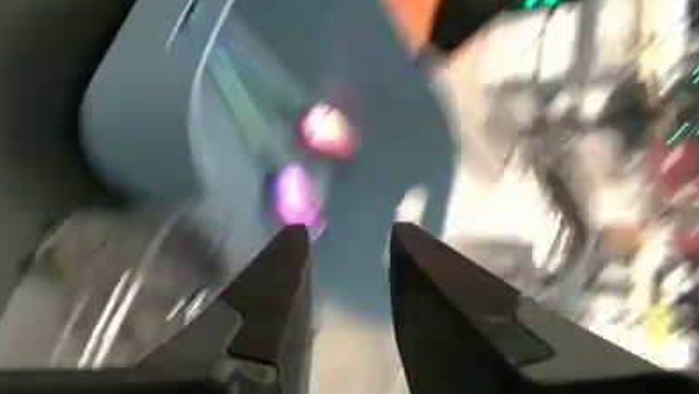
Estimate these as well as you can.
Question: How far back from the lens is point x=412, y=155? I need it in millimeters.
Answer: Approximately 513 millimeters.

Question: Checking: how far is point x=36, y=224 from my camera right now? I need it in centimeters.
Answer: Approximately 30.2 centimeters.

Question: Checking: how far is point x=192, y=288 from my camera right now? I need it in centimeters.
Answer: Approximately 40.2 centimeters.

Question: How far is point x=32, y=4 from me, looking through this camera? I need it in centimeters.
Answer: Approximately 29.3 centimeters.

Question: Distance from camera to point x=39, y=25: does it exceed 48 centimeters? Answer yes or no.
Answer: No.

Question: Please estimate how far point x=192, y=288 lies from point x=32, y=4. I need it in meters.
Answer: Approximately 0.211 meters.

